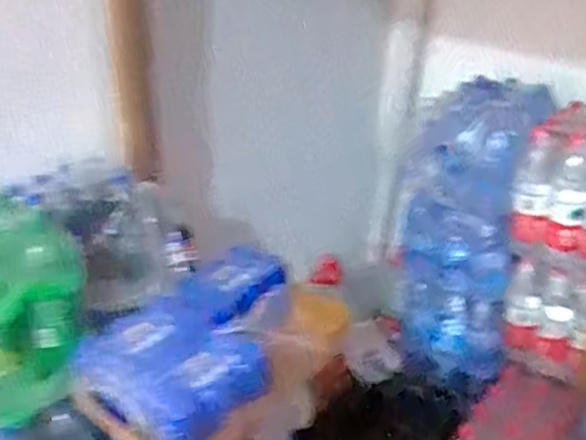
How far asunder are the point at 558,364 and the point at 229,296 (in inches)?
34.71

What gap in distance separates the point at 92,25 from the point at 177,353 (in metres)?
0.464

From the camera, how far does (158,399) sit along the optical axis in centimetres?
87.0

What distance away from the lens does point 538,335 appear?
1.524 meters

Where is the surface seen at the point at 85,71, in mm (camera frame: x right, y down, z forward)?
(-287, -206, 905)

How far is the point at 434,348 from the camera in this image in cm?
165.1

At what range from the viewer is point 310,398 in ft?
3.411

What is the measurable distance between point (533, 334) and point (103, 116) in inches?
43.28

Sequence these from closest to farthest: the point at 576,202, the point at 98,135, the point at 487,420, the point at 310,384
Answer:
1. the point at 310,384
2. the point at 98,135
3. the point at 576,202
4. the point at 487,420

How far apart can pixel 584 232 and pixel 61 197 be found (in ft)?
3.527

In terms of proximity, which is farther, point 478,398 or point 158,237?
point 478,398

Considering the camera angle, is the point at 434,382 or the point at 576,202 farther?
the point at 434,382

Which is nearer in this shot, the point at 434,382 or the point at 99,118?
the point at 99,118

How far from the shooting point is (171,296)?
106.6 centimetres

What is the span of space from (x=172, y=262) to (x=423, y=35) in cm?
103.5

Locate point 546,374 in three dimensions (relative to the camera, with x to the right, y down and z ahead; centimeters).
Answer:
(60.5, 36.9, 151.5)

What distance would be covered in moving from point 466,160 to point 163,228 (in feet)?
2.376

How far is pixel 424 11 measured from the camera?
1850 millimetres

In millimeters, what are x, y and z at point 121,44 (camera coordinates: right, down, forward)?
(-206, -212, 787)

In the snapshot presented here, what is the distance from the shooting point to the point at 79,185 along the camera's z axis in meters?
1.183

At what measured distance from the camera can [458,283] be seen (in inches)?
63.02

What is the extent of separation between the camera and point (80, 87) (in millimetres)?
963

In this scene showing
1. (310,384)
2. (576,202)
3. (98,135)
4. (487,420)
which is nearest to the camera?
(310,384)
